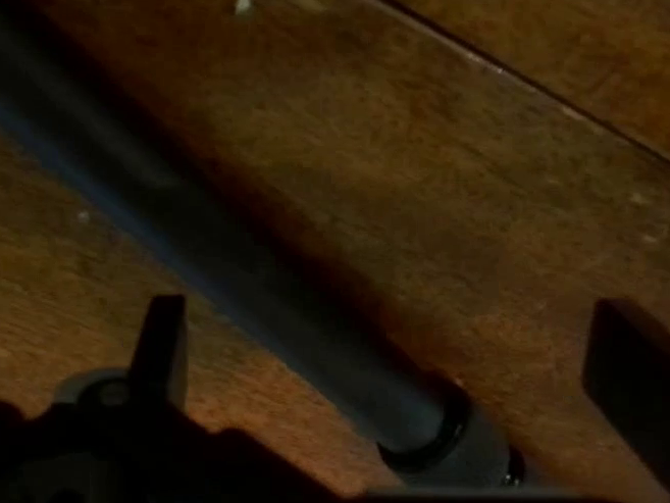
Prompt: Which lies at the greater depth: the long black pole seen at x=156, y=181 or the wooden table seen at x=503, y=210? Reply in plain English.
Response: In terms of distance to the camera, between the long black pole seen at x=156, y=181 and the wooden table seen at x=503, y=210 the larger belongs to the wooden table.

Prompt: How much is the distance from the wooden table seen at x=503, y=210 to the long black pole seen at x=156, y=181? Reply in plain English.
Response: The 3D distance between the wooden table seen at x=503, y=210 and the long black pole seen at x=156, y=181 comes to 9.9 centimetres.

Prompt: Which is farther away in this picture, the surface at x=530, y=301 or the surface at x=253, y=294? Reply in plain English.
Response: Checking the surface at x=530, y=301 against the surface at x=253, y=294, the farther from the camera turns out to be the surface at x=530, y=301.

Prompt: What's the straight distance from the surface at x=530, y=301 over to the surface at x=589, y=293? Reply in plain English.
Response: The direct distance between the surface at x=530, y=301 and the surface at x=589, y=293 works out to 1.8 centimetres.

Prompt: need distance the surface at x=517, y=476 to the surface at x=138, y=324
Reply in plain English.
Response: A string stretched from the surface at x=517, y=476 to the surface at x=138, y=324 would measure 12.7 centimetres.

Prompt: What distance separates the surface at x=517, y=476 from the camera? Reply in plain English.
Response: The depth of the surface at x=517, y=476 is 24.3 centimetres.

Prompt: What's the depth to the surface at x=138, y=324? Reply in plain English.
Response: Looking through the camera, the surface at x=138, y=324 is about 21.6 centimetres away.

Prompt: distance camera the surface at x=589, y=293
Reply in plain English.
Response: The camera's distance to the surface at x=589, y=293 comes out to 23.8 centimetres.

